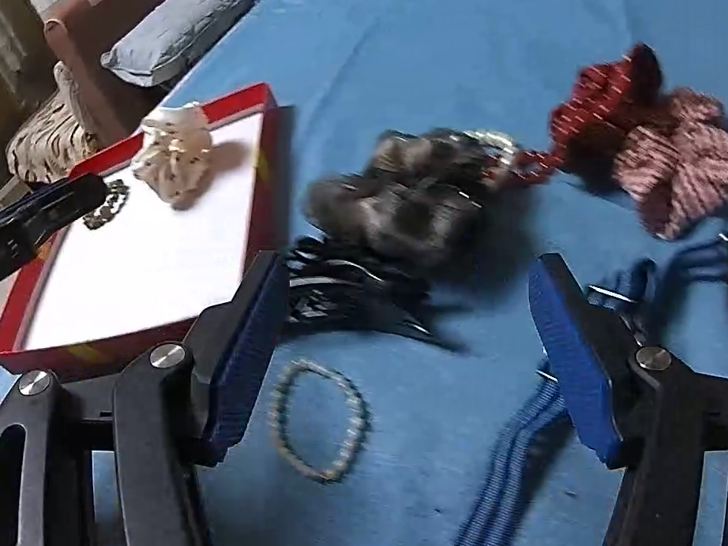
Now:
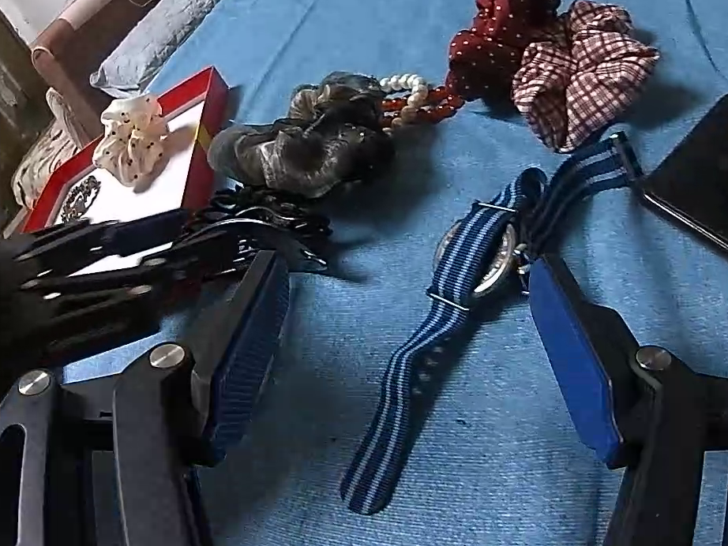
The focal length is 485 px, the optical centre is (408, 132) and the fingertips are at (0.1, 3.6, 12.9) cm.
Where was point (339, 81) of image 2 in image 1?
[439, 137]
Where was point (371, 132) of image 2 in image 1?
[478, 199]
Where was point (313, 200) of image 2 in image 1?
[423, 268]
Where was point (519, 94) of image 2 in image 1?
[627, 179]
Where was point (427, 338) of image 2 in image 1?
[537, 416]
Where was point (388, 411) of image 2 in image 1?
[497, 484]
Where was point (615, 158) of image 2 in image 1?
[719, 255]
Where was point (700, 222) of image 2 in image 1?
out of view
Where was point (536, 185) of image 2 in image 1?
[645, 274]
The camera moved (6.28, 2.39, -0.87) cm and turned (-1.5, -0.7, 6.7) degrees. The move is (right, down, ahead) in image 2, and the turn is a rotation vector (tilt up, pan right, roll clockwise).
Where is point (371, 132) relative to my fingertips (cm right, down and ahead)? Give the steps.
In image 1: (478, 199)
Lens distortion: small
With the camera's turn undone = (478, 199) rotated by (1.5, 0.7, -6.7) degrees = (490, 177)
Shift in x = 490 − 371 = 119 px
Pixels from centre = 490 − 408 = 82 px
Depth = (focal length × move right − pixels from centre × move ahead) ÷ shift = (485 × 6.28 − 82 × (-0.87)) ÷ 119 = (3045.8 − (-71.34)) ÷ 119 = 3117.14 ÷ 119 = 26.2 cm
Right of the camera = (x − centre x) × depth ÷ focal length = (371 − 408) × 26.2 ÷ 485 = -2.0 cm
Down from the camera = (y − centre y) × depth ÷ focal length = (132 − 132) × 26.2 ÷ 485 = 0.0 cm
Offset = (right, down, depth) − fingertips = (-2.0, 0.0, 26.2) − (0.1, 3.6, 12.9) = (-2.1, -3.6, 13.3) cm
Would closing now pinch that exact spot? no
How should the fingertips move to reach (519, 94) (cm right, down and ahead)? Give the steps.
In image 1: (627, 179)
Lens distortion: too large to triangulate
Depth ≈ 23.6 cm
Right of the camera = (x − centre x) × depth ÷ focal length = (519 − 408) × 23.6 ÷ 485 = 5.4 cm
Down from the camera = (y − centre y) × depth ÷ focal length = (94 − 132) × 23.6 ÷ 485 = -1.8 cm
Offset = (right, down, depth) − fingertips = (5.4, -1.8, 23.6) − (0.1, 3.6, 12.9) = (5.3, -5.4, 10.7) cm
Would closing now pinch that exact spot? no
